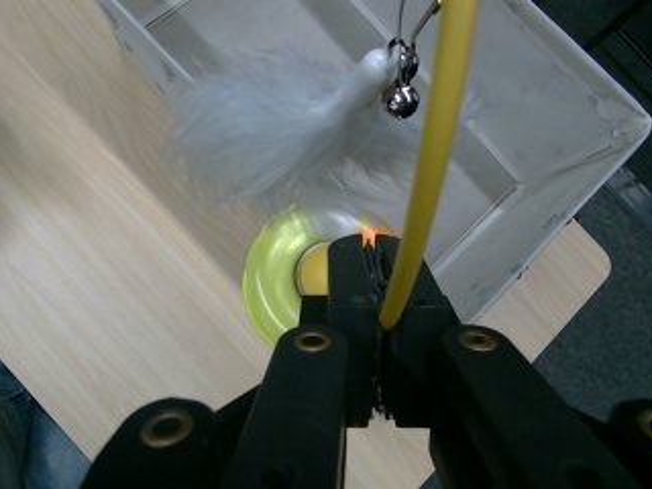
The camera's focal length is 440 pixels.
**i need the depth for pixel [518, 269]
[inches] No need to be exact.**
13 inches

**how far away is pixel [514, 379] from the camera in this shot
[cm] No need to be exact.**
6 centimeters

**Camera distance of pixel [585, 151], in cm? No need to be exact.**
43 centimeters

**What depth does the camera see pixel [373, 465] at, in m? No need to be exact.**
0.49 meters

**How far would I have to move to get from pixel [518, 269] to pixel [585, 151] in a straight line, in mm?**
186 millimeters

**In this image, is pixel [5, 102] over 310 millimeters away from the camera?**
yes

